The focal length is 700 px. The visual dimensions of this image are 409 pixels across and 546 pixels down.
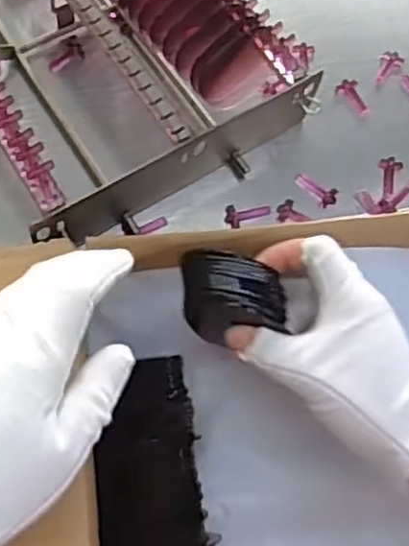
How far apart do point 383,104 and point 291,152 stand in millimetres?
82

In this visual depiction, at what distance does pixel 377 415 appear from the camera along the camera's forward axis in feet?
1.16

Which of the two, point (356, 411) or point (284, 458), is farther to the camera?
point (284, 458)

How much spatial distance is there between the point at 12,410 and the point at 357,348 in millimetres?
174

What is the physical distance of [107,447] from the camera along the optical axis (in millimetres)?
387

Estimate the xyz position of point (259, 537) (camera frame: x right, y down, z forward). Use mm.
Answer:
(29, 145, 416)

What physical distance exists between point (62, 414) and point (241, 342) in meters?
0.12

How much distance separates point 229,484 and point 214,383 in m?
0.06

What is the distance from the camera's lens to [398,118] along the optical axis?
19.87 inches

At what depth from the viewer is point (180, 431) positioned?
1.299 ft

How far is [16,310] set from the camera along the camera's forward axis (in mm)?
307

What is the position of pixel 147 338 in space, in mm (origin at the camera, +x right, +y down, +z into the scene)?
(-36, 39, 442)

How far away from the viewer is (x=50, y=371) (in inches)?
11.09

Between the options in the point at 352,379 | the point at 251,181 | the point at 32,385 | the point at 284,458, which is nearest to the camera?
the point at 32,385

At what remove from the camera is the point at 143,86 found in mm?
419

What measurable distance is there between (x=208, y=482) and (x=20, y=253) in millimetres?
171

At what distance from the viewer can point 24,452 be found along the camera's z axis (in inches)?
10.55

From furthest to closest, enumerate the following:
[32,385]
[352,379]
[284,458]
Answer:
[284,458] > [352,379] > [32,385]

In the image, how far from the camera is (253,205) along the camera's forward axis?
46.1 centimetres

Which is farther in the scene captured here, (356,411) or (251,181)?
(251,181)

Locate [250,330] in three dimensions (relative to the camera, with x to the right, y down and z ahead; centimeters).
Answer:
(2.3, 2.9, 37.9)

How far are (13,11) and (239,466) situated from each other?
0.43 meters

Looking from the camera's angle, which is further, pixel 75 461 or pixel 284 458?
pixel 284 458
